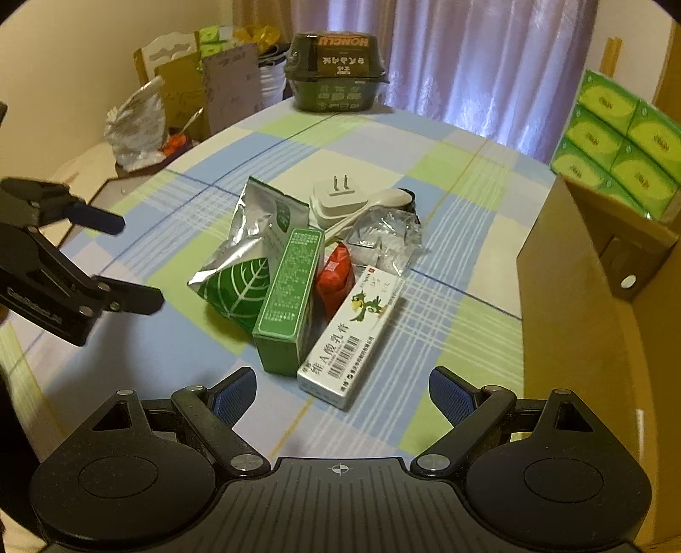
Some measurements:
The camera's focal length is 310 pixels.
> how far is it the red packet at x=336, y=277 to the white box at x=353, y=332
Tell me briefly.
Best guess: 4.9 cm.
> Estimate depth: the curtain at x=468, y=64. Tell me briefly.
The curtain at x=468, y=64 sits about 106.7 cm away.
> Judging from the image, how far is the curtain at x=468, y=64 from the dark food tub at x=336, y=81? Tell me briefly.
Roughly 101.4 cm in a straight line.
